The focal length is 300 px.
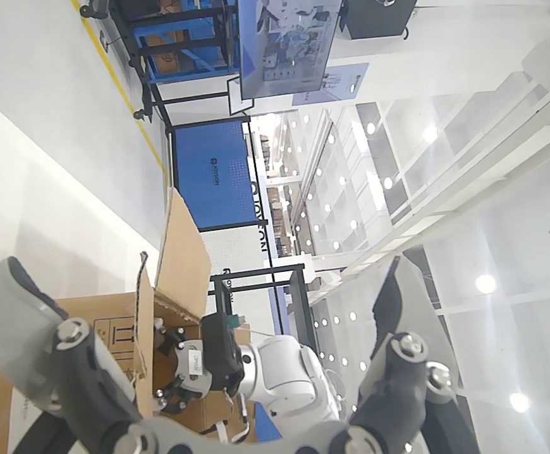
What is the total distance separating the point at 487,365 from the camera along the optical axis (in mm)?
4456

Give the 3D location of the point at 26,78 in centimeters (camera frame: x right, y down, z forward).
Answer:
(-112.0, -68.1, 125.7)

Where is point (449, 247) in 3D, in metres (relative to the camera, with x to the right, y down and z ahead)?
(2.808, 0.335, 5.096)

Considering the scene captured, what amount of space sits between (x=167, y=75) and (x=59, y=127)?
1.96 metres

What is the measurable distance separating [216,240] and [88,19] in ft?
7.43

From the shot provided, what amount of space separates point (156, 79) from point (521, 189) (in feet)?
16.82

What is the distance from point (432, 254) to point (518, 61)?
2869 millimetres

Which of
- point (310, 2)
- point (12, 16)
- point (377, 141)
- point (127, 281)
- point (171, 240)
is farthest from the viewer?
point (377, 141)

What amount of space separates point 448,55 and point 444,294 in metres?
3.42

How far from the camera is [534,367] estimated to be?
13.925 feet

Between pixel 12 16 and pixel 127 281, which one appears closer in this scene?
pixel 127 281

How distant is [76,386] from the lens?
2.58 inches

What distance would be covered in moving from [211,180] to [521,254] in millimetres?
4488

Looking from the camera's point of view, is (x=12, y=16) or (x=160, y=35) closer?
(x=12, y=16)

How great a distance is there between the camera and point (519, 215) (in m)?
4.58

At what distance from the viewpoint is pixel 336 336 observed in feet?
20.95

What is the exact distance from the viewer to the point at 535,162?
174.21 inches

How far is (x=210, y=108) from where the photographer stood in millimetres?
3848

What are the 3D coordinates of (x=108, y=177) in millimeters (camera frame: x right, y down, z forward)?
(-1155, -345, 2015)

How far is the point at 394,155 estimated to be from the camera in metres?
5.33

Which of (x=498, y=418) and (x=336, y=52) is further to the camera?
(x=498, y=418)

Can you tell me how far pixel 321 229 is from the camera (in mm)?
6312

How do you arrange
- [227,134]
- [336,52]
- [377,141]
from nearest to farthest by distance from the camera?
[336,52]
[227,134]
[377,141]
